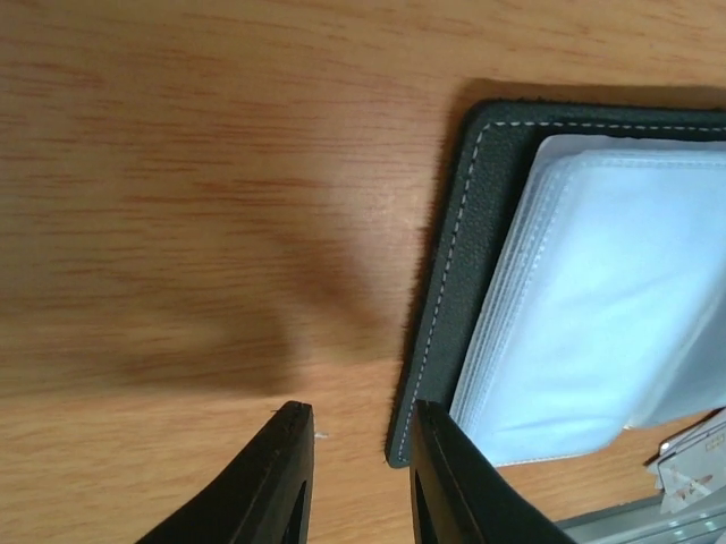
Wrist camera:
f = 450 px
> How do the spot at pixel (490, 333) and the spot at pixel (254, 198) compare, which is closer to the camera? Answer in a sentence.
The spot at pixel (254, 198) is closer.
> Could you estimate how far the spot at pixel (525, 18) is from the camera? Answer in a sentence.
The spot at pixel (525, 18) sits about 6.9 centimeters away.
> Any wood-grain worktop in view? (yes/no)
yes
